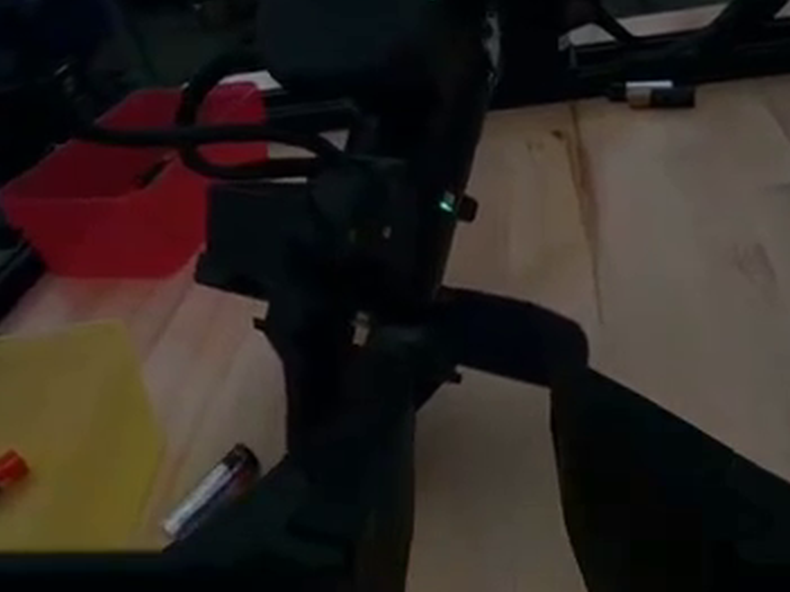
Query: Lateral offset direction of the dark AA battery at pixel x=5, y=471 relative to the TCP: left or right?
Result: Left, no doubt.
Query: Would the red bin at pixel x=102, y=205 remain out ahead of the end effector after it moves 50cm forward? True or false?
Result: False.
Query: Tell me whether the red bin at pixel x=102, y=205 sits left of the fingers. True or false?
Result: True.
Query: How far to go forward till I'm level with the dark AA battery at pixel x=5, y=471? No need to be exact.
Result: The dark AA battery at pixel x=5, y=471 is 20cm ahead.
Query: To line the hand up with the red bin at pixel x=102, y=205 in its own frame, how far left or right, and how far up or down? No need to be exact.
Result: It's 21cm to the left and 7cm down.
